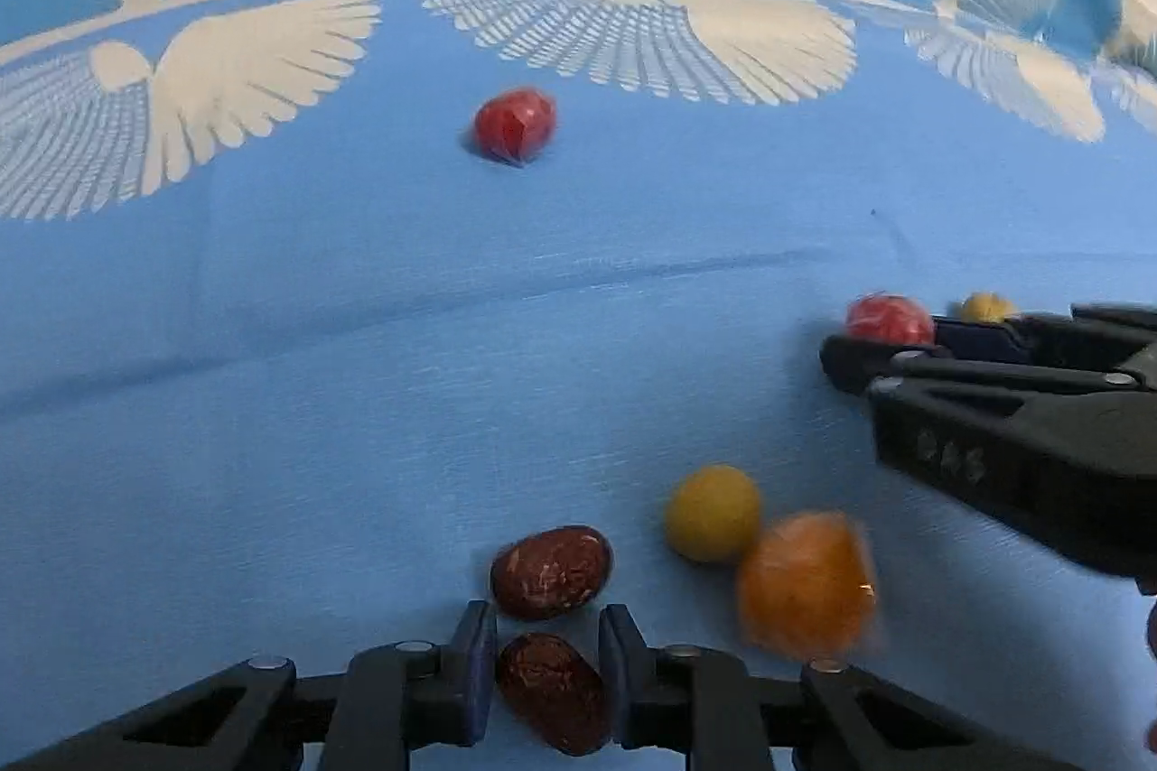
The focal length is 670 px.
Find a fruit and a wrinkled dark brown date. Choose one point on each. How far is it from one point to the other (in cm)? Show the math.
Fruit: pixel (713, 510), depth ~ 17.3 cm
Wrinkled dark brown date: pixel (553, 690), depth ~ 13.5 cm
Difference across the image ~ 5.5 cm
Depth difference = 17.3 - 13.5 = 3.8 cm
Distance = sqrt(difference across the image**2 + depth difference**2) = sqrt(5.5**2 + 3.8**2) = 6.7 cm
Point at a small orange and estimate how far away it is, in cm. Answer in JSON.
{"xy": [804, 584], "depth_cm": 15.3}
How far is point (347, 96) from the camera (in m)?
0.272
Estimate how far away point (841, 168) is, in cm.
27.1
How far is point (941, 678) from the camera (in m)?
0.166
